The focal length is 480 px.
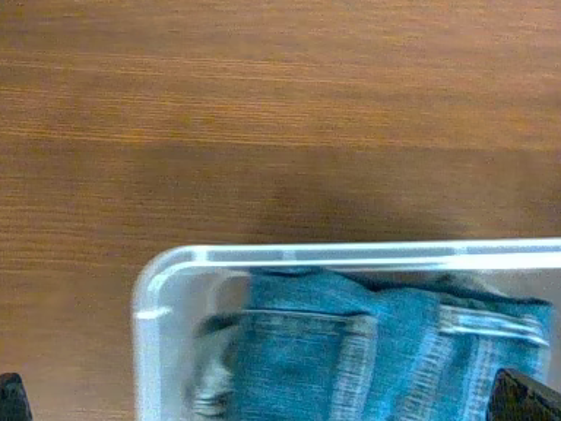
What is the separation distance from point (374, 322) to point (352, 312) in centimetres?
1.2

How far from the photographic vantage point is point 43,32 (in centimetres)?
38.2

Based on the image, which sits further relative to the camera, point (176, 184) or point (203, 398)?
point (176, 184)

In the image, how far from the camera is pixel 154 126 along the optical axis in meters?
0.373

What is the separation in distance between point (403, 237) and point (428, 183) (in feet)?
0.150

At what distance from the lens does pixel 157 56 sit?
379mm

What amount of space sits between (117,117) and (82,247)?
4.18 inches

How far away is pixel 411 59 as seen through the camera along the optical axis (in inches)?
14.88

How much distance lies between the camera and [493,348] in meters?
0.249

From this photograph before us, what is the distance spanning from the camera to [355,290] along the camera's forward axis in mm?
239

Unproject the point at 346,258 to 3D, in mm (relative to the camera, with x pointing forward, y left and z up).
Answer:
(228, -32, -23)

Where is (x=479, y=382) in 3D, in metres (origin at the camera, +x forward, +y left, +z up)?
(0.247, -0.104, -0.090)

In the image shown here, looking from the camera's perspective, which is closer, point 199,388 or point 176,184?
point 199,388

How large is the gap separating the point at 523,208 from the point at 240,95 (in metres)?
0.234

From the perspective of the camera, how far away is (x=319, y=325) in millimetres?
229

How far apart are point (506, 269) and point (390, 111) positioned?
0.147 meters

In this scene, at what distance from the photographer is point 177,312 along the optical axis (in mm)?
253

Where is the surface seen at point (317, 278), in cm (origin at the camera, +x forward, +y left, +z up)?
(23.6, -1.8, -3.4)

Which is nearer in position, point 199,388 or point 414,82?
point 199,388

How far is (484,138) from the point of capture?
1.219ft

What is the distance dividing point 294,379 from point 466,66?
282 mm
